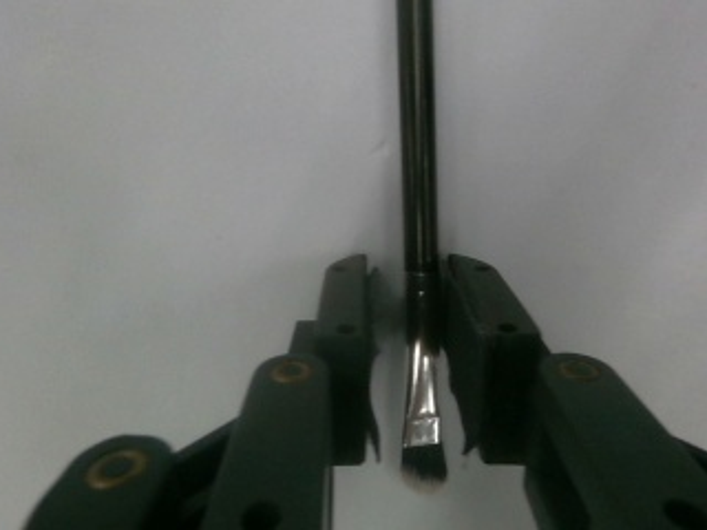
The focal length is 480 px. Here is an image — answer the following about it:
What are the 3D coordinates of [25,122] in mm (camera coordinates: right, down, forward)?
(-69, -30, 102)

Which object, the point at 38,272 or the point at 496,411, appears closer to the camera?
the point at 496,411

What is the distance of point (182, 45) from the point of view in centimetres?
9.9

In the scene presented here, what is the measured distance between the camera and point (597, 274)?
0.106 m

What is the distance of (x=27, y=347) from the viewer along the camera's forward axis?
110 mm

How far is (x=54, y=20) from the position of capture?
98mm

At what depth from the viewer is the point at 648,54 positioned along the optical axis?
0.098 meters

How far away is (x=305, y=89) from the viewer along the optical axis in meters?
0.100

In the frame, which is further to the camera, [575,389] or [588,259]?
[588,259]

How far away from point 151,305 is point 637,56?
118 mm

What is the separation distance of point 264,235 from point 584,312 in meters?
0.074

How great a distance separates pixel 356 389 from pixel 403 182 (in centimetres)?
4.9

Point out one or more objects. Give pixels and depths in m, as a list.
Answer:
- makeup brush [418, 210]: 0.101 m

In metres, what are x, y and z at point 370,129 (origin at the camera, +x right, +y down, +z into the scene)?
(0.004, -0.029, 0.101)

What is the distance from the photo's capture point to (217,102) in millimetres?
101

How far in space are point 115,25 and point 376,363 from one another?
8.7cm

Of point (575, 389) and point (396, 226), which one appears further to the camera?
point (396, 226)

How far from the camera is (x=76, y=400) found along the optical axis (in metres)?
0.112
